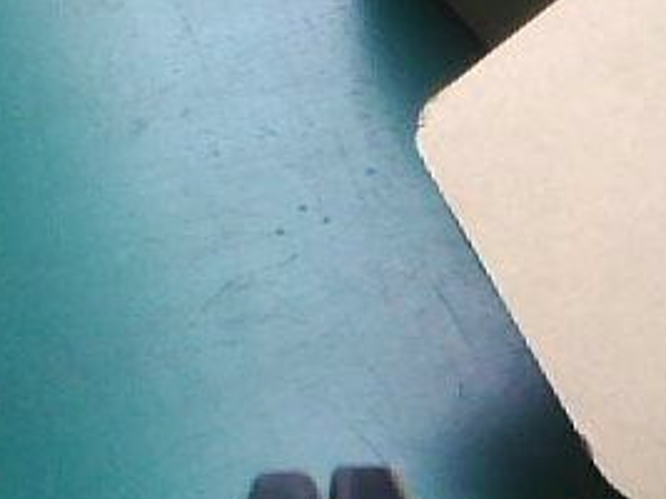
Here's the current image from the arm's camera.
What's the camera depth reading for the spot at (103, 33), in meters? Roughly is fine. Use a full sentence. The spot at (103, 33) lies at roughly 0.47 m from the camera.
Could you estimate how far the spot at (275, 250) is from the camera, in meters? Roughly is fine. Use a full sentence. From the viewpoint of this photo, the spot at (275, 250) is 0.40 m away.
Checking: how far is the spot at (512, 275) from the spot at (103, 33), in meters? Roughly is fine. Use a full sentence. The spot at (103, 33) lies at a distance from the spot at (512, 275) of about 0.24 m.
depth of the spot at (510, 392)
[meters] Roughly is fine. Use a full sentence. Along the camera's viewing axis, the spot at (510, 392) is 0.37 m out.
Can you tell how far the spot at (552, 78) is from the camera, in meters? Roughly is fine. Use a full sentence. Seen from the camera, the spot at (552, 78) lies at a depth of 0.32 m.
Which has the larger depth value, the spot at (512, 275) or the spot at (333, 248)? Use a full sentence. From the camera's viewpoint, the farther of the spot at (512, 275) and the spot at (333, 248) is the spot at (333, 248).
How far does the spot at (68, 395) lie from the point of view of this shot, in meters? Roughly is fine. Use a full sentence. Along the camera's viewing axis, the spot at (68, 395) is 0.36 m out.
